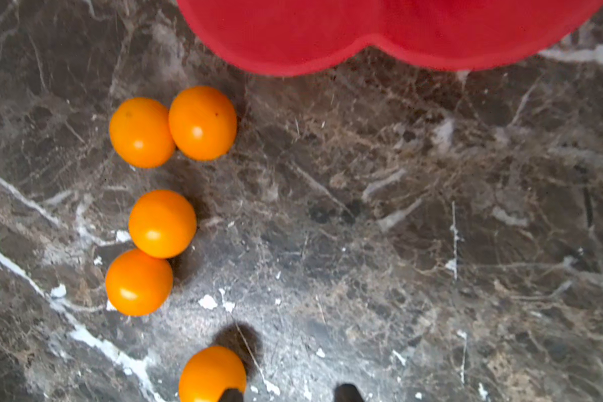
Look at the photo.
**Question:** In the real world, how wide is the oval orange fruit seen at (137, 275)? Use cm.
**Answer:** It measures about 3.2 centimetres.

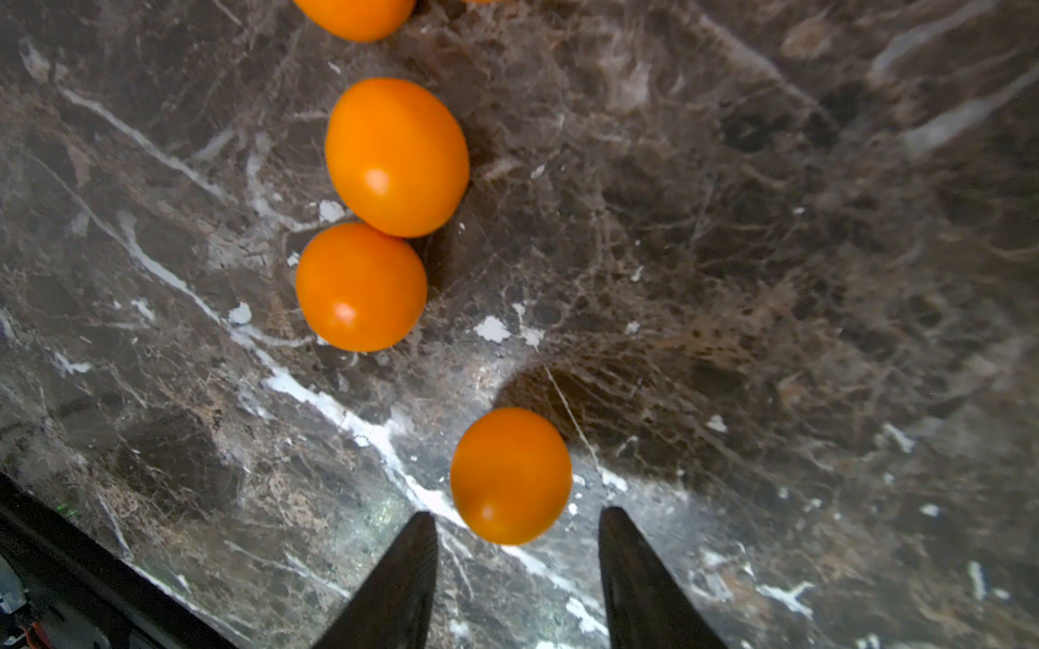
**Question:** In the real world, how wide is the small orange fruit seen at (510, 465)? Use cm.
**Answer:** It measures about 3.2 centimetres.

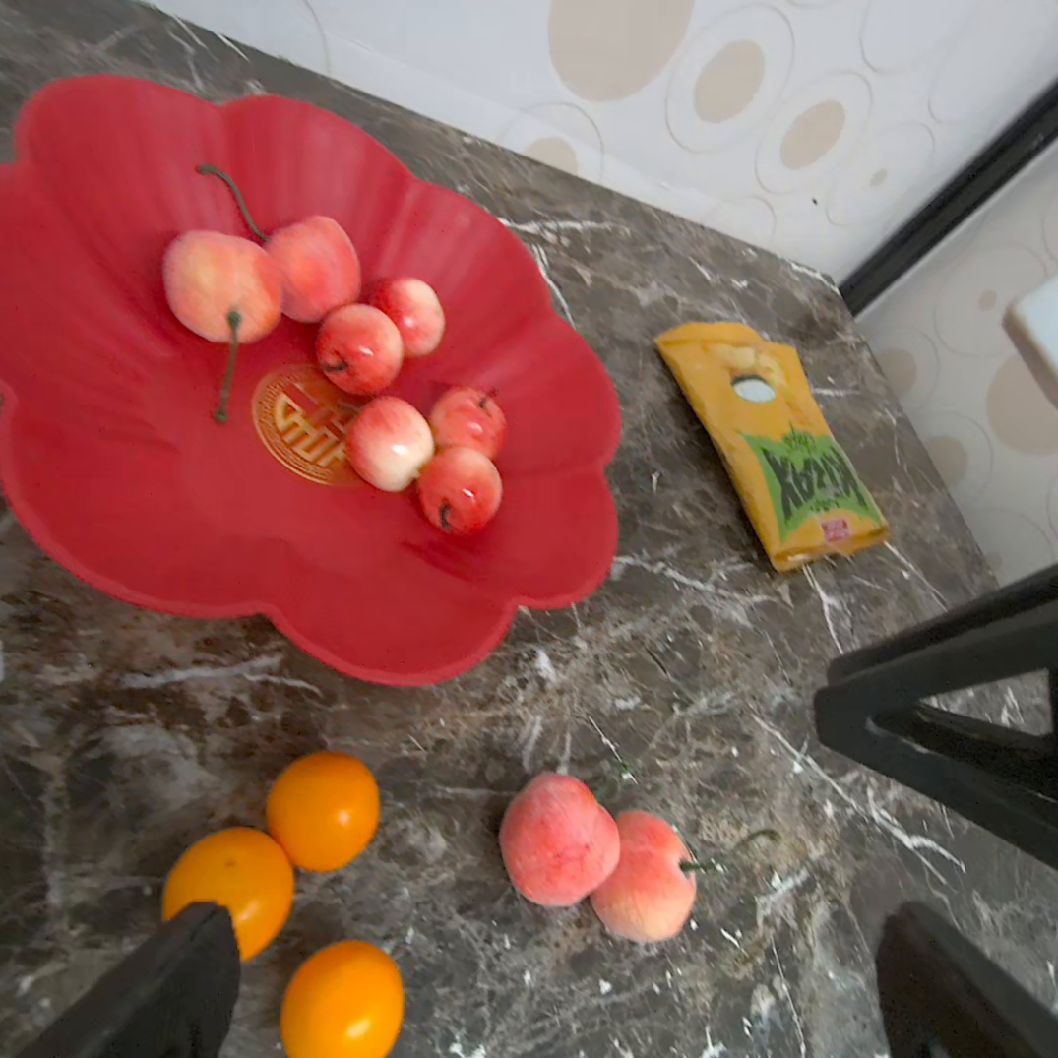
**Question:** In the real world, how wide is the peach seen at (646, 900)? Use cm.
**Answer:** It measures about 3.2 centimetres.

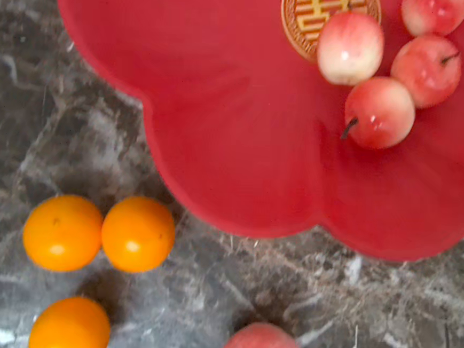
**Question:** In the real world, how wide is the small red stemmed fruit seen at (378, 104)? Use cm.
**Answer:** It measures about 3.5 centimetres.

